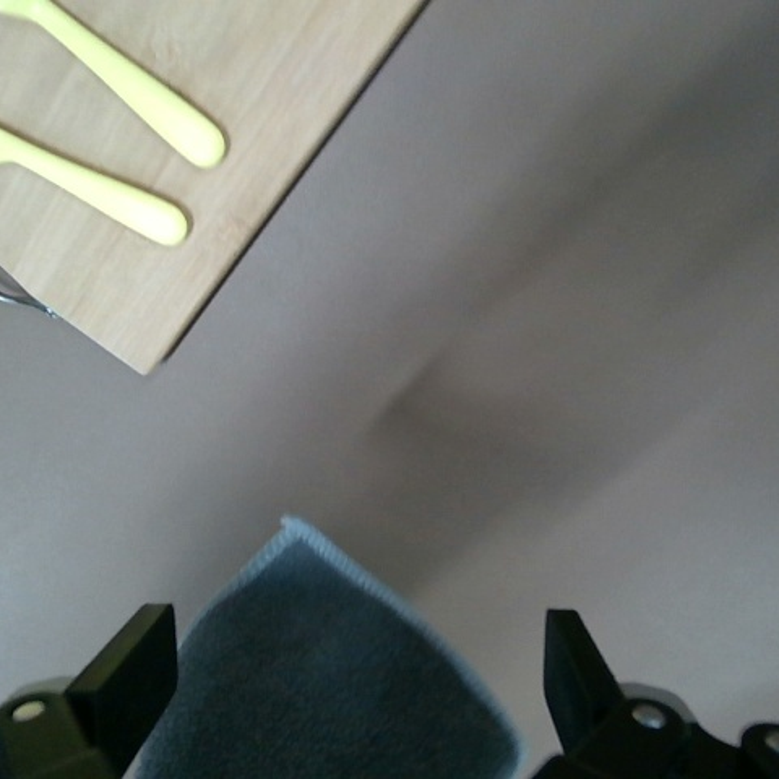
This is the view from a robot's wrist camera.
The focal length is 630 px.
<question>Please say if the dark grey cloth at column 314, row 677 is on the left or right of the tool.</question>
<answer>Left</answer>
<question>how far do my fingers have to go to hit the wooden board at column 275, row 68, each way
A rough figure will do. Write numbers in words.</question>
<answer>Left: five centimetres; up: twenty centimetres; forward: sixteen centimetres</answer>
<question>As seen by the hand camera, should the hand move up or down to line up on the dark grey cloth?</question>
<answer>Down</answer>
